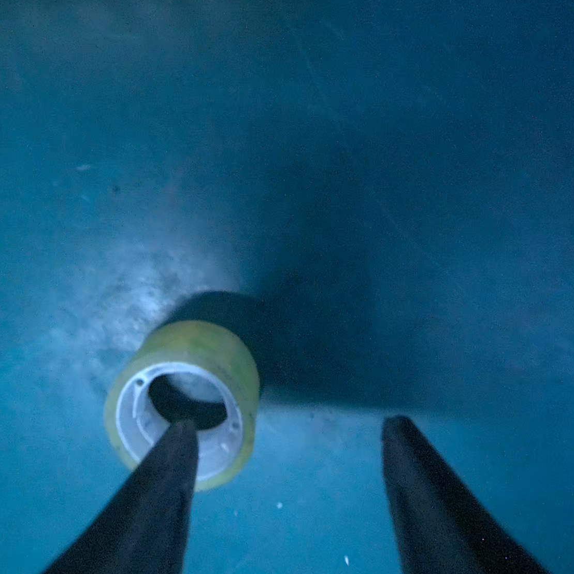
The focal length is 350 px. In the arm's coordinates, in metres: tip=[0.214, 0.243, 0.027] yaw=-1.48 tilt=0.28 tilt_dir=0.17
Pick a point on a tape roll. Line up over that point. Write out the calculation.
Tape roll: pixel (193, 351)
Spot straight below the gripper: (282, 408)
Error right in the image ≈ -0.025 m
Error up in the image ≈ 0.024 m
Image right, in the arm's axes = (cos(yaw), sin(yaw)) = (cos(-1.48), sin(-1.48)) = (0.091, -0.996)
Image up, in the arm's axes = (-sin(yaw), cos(yaw)) = (0.996, 0.091)
Move = error right · image right + error up · image up = -0.025 · (0.091, -0.996) + 0.024 · (0.996, 0.091) = (0.022, 0.027) m
New position = tip + move = (0.214, 0.243) + (0.022, 0.027) = (0.236, 0.270) m
Distance to move = √(0.022² + 0.027²) = 0.035 m
Lined up before the move (within 0.02 m)? 0.035 ≥ 0.02, so no
